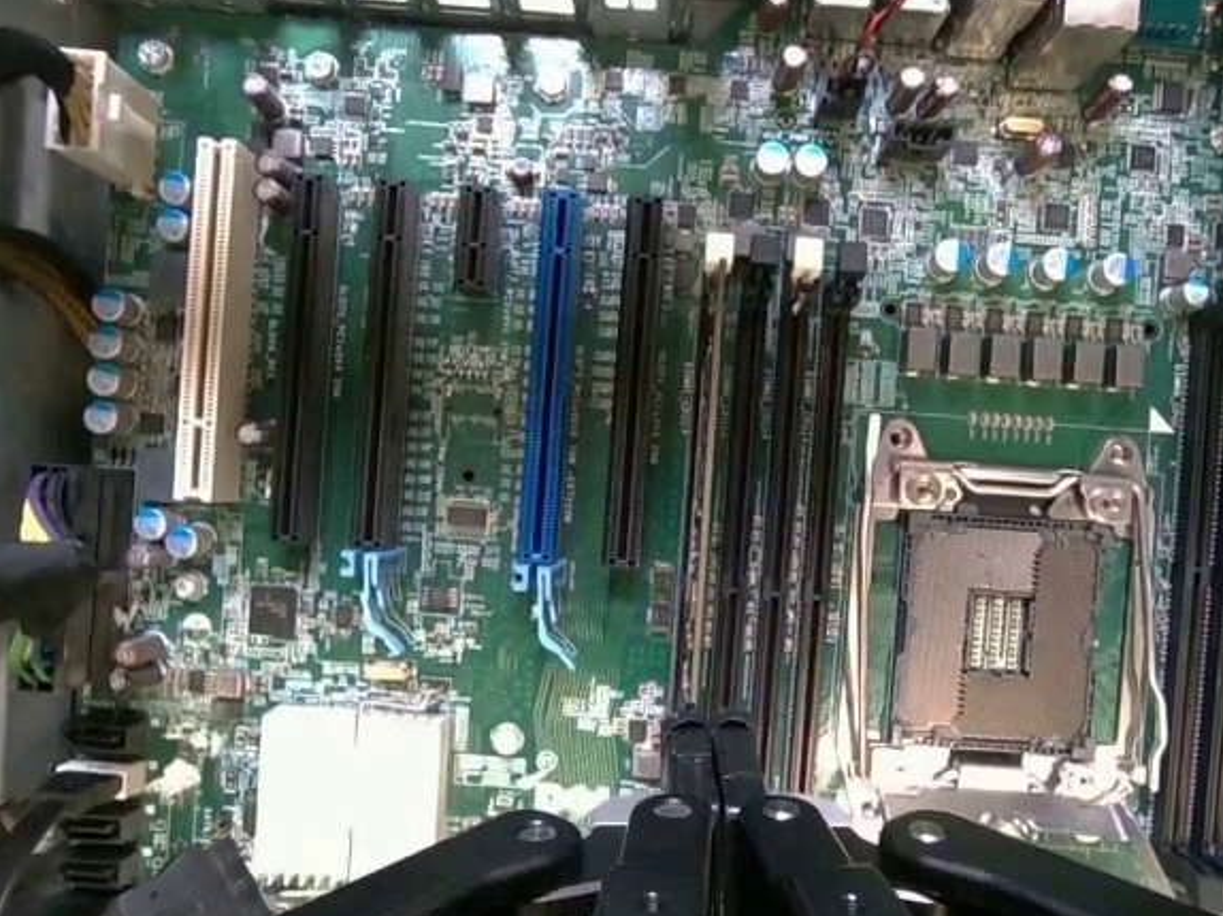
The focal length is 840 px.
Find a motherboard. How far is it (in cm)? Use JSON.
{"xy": [565, 390], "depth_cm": 20.8}
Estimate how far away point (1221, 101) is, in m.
0.212
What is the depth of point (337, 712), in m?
0.209
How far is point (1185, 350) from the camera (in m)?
0.212
